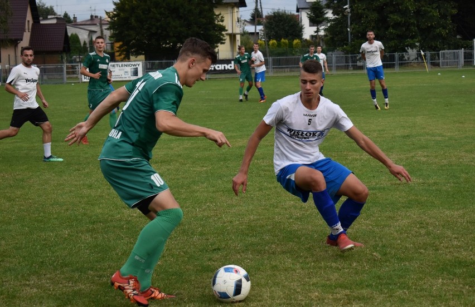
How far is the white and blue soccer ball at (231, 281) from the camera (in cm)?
419.1
